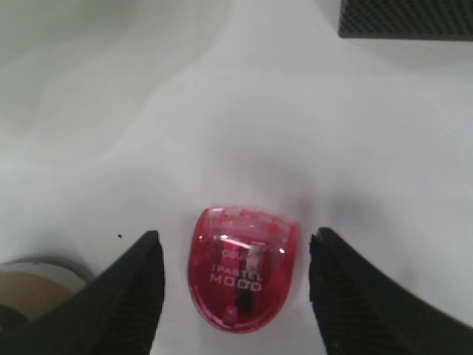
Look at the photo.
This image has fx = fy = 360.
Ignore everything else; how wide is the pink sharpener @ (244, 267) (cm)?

3.5 cm.

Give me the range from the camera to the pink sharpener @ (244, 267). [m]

0.121 m.

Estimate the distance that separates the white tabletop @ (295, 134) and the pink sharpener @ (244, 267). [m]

0.053 m.

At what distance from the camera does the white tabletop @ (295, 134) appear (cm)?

13.9 cm.

